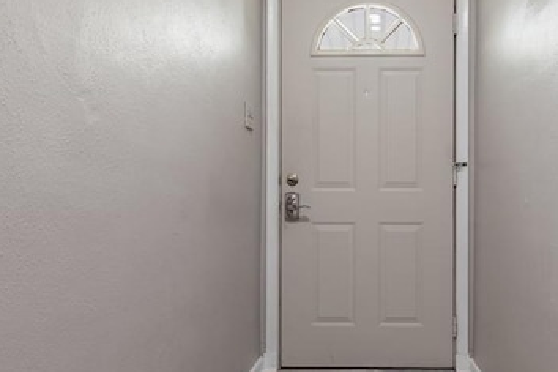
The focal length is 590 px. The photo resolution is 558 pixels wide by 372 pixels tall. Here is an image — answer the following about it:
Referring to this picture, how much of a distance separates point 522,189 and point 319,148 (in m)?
1.31

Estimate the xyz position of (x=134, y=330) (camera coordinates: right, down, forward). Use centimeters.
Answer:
(-34, 35, 148)

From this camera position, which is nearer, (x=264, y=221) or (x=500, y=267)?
(x=500, y=267)

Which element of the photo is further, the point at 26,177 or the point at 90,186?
the point at 90,186

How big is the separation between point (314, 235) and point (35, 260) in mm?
2138

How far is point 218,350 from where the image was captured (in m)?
2.25

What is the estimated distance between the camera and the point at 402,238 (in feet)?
9.98

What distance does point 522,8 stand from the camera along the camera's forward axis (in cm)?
201

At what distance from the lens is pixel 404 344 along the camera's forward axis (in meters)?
3.04

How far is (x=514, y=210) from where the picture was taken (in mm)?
2093

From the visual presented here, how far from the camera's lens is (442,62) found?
9.91 feet

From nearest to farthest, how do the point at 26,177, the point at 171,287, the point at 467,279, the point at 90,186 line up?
the point at 26,177 → the point at 90,186 → the point at 171,287 → the point at 467,279

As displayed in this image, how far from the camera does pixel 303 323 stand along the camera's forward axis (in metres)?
3.11

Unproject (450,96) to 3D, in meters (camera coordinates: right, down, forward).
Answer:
(0.89, -0.46, 3.00)

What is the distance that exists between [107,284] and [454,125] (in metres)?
2.16

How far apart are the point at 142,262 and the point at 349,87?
185cm

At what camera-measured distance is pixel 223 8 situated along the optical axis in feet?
7.71

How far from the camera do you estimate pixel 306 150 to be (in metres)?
3.12

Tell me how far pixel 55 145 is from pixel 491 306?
6.65 ft

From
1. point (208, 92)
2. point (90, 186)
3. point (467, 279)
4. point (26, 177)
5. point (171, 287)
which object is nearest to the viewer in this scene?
point (26, 177)

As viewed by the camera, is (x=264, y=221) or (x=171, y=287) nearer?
(x=171, y=287)

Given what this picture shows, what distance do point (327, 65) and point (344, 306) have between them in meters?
1.27

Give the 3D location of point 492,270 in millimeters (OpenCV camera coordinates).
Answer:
(936, 370, 2495)
